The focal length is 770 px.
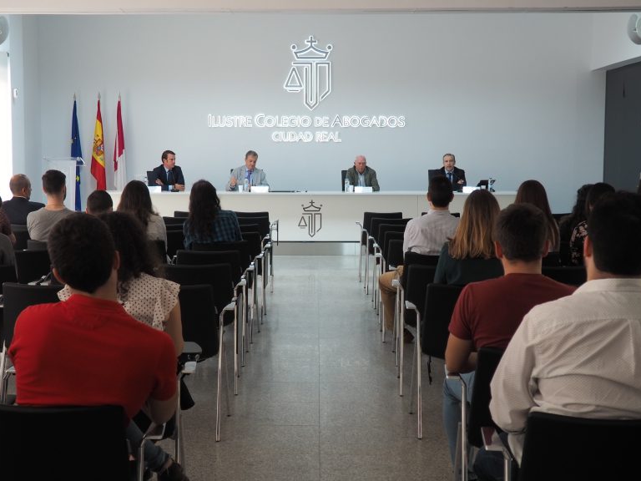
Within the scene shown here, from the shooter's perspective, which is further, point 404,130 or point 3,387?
point 404,130

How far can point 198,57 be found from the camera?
41.3 feet

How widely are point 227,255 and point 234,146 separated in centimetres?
797

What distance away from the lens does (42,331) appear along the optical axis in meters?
2.00

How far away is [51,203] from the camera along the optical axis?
19.2ft

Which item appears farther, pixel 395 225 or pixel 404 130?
pixel 404 130

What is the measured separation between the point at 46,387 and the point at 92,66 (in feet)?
37.7

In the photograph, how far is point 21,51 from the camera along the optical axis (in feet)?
39.2

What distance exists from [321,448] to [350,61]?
383 inches

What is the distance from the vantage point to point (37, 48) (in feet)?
41.3

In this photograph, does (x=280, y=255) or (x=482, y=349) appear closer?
(x=482, y=349)

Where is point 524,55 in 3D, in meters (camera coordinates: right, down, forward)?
(3.35, -3.04, 12.86)

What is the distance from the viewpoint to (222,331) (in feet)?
13.0

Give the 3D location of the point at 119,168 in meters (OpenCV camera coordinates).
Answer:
(-3.33, -1.20, 12.68)

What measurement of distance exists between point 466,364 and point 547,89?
11.1 m

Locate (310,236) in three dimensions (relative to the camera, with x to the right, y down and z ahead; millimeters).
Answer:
(-150, -53, 10972)

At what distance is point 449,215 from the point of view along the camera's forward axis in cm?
525

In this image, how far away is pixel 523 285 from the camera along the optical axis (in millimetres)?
2688

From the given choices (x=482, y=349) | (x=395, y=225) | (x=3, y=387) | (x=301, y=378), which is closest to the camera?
(x=482, y=349)

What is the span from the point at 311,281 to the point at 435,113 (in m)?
5.33

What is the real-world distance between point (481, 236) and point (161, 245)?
94.3 inches

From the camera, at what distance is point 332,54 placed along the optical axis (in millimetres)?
12613

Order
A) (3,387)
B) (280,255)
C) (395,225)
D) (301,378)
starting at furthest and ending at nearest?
1. (280,255)
2. (395,225)
3. (301,378)
4. (3,387)
